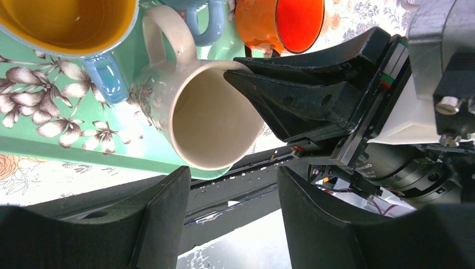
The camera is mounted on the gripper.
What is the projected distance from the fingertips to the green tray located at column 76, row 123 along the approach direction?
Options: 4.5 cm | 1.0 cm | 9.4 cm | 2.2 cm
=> 9.4 cm
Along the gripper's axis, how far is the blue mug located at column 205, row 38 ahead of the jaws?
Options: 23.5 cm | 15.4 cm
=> 15.4 cm
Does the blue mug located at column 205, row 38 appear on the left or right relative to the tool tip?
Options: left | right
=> left
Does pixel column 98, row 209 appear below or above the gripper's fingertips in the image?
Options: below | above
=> below
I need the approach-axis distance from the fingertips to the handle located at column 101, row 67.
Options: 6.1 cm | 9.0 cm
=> 6.1 cm
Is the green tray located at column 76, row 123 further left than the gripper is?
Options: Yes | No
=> Yes
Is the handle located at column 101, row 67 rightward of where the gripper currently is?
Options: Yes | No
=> No
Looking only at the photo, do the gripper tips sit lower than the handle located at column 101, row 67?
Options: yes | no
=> yes
